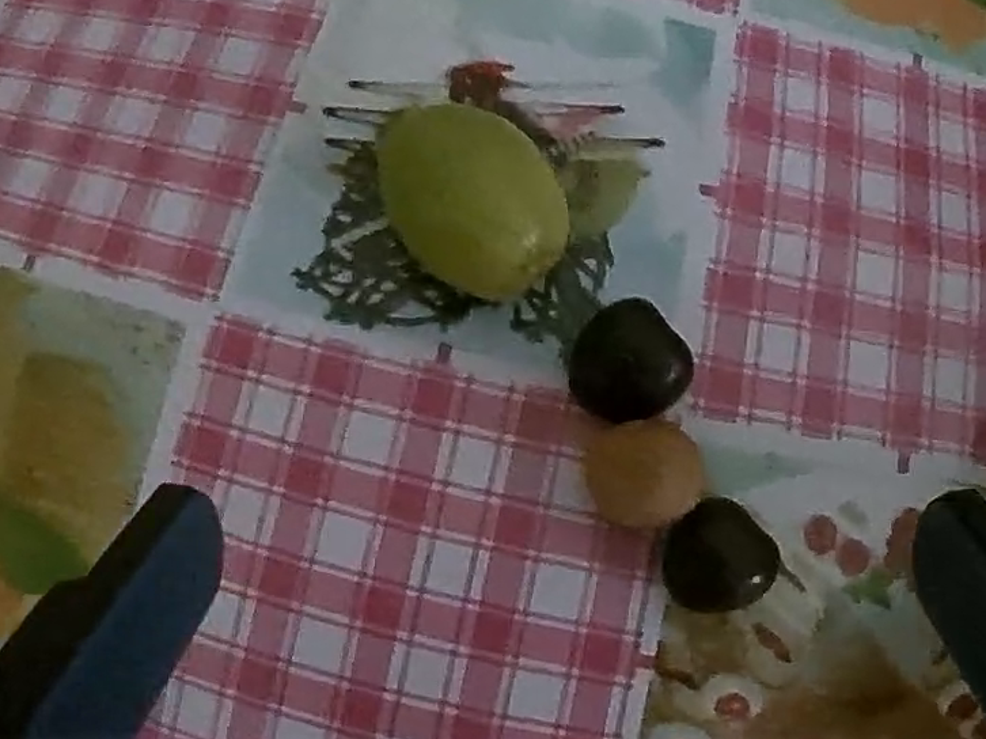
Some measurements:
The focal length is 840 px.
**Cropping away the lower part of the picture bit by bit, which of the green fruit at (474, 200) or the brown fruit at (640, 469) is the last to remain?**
The green fruit.

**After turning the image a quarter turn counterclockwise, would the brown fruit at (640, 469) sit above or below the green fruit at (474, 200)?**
Above.

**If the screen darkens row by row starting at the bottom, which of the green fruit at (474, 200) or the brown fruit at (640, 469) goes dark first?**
The brown fruit.

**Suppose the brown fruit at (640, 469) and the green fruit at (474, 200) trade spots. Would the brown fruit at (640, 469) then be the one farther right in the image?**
No.

